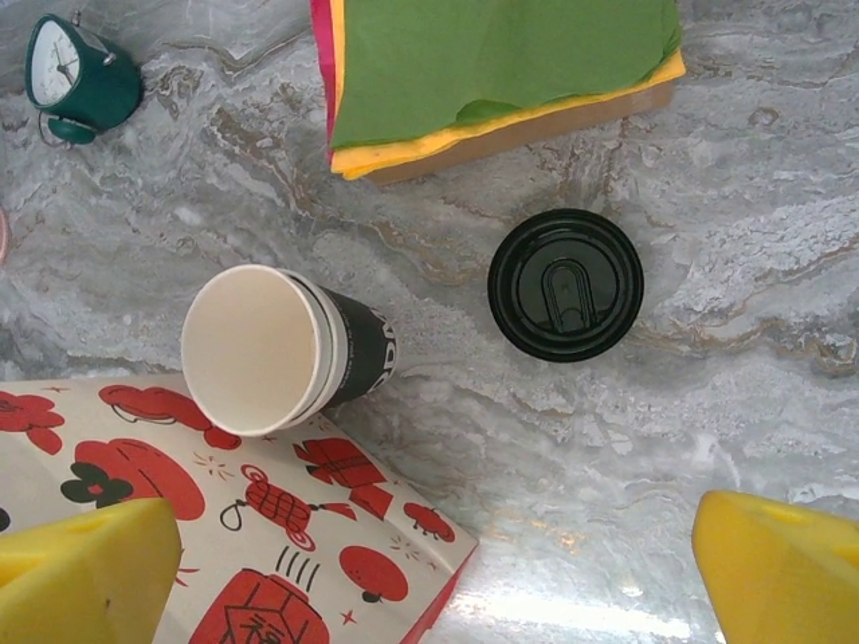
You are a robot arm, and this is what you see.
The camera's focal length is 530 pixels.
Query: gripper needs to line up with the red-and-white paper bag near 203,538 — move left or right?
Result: left
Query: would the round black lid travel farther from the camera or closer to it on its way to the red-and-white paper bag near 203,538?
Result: closer
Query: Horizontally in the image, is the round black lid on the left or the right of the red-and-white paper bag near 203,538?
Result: right
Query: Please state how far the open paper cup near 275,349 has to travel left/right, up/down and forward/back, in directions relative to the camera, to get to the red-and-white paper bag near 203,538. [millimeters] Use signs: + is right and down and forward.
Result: -9, 72, -67
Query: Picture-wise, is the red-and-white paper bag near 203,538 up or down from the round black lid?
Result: down
